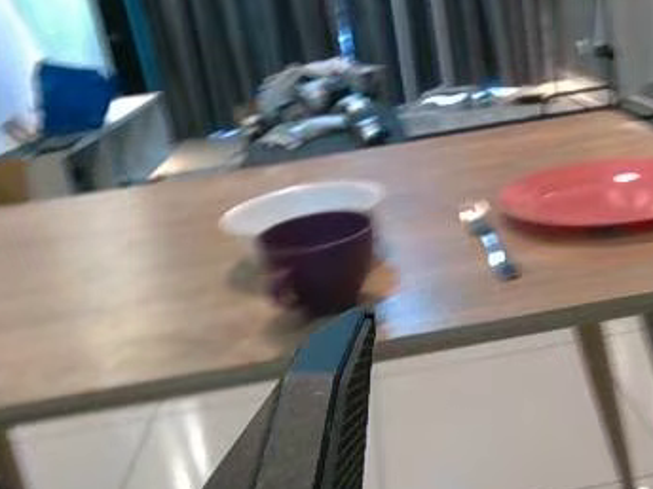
camera-nearest of point column 536, row 137 and point column 177, row 328: point column 177, row 328
camera-nearest of point column 631, row 154 and point column 335, row 421: point column 335, row 421
camera-nearest of point column 262, row 342 and point column 644, row 162: point column 262, row 342
point column 532, row 287 depth estimate (centimeters): 58
